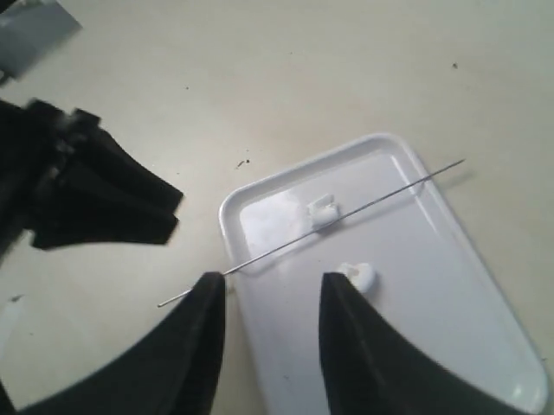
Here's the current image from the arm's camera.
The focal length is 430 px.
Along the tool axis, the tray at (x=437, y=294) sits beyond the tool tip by 19.0 centimetres.
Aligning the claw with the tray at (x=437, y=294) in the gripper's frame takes 13.3 centimetres right and 12.8 centimetres down.
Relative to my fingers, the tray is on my right.
